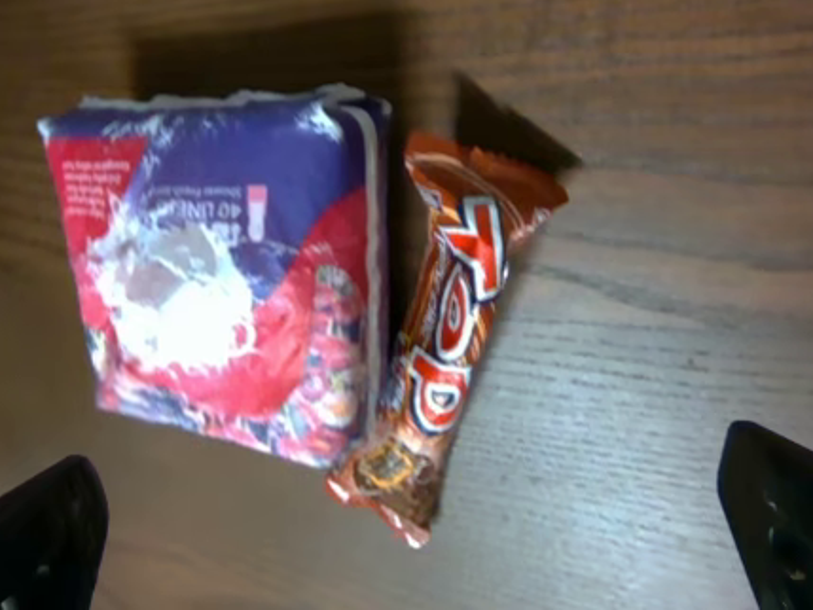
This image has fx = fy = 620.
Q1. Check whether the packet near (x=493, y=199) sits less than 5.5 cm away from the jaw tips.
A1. no

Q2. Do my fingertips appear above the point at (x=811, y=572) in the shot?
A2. yes

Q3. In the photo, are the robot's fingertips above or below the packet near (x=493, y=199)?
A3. below

